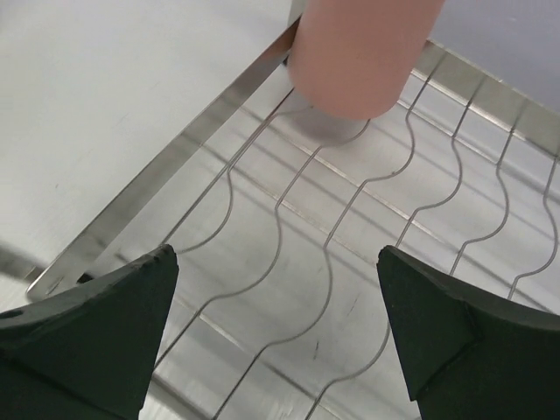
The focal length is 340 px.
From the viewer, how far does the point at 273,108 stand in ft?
0.96

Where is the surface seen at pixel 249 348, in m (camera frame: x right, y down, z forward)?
(-0.020, 0.088, 0.220)

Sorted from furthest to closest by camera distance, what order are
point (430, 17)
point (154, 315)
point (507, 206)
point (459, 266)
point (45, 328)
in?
point (507, 206)
point (459, 266)
point (430, 17)
point (154, 315)
point (45, 328)

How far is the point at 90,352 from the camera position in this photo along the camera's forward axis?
0.08m

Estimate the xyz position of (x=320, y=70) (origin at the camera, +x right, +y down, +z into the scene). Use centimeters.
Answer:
(2.5, -9.1, 21.6)

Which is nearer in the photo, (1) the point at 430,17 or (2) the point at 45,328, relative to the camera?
(2) the point at 45,328

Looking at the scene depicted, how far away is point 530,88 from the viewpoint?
0.33 metres

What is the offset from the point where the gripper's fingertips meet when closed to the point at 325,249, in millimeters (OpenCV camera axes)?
(34, 10, 103)

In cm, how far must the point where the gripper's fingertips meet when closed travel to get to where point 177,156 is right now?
9.4

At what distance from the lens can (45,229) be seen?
229 mm

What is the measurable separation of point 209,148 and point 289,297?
0.13 meters

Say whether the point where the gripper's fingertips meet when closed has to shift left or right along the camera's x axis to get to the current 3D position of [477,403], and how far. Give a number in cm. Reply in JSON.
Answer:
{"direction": "right", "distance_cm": 4.6}

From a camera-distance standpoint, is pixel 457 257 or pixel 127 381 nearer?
pixel 127 381

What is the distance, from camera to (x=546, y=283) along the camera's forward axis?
0.27m

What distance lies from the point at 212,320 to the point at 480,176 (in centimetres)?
25.4

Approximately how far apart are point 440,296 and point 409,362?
36 millimetres

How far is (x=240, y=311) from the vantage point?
22.7cm

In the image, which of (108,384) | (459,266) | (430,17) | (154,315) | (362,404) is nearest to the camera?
(108,384)

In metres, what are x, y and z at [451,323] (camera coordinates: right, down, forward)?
(0.044, 0.028, 0.087)

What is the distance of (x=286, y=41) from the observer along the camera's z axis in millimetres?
231

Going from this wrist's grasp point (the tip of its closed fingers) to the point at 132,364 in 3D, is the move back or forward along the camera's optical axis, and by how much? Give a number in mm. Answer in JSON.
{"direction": "back", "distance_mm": 46}

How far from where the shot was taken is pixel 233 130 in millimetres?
280

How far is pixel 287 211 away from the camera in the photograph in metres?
0.26

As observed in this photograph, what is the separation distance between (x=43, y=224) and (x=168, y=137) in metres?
0.11

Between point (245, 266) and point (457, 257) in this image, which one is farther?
point (457, 257)

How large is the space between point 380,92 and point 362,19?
1.97 inches

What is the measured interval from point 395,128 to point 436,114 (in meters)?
0.04
